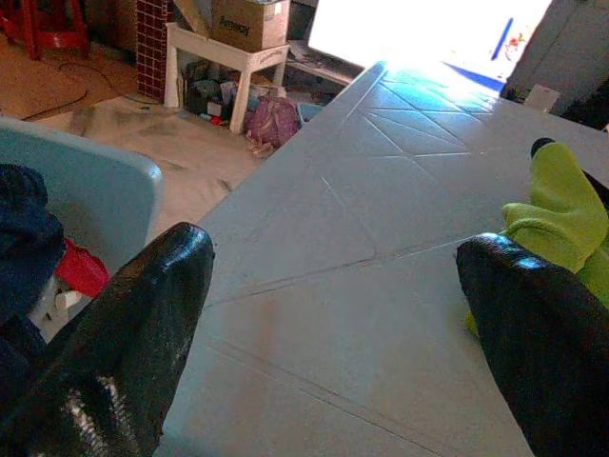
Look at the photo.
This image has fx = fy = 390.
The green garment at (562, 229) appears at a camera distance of 0.185 metres.
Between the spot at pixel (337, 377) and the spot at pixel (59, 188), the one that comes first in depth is the spot at pixel (337, 377).
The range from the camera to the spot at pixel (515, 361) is 0.077 metres.
